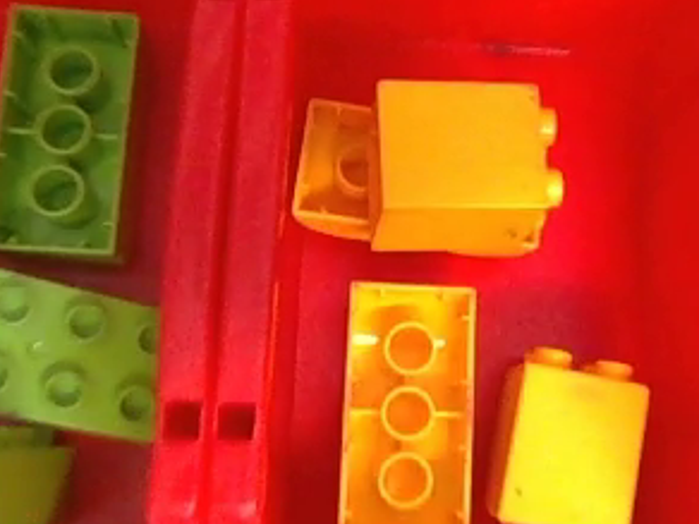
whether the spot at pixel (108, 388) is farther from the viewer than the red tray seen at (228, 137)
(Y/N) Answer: Y
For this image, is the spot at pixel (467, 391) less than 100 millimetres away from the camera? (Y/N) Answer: N
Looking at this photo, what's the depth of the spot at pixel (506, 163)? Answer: 213 millimetres
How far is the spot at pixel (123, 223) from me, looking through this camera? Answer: 246 millimetres
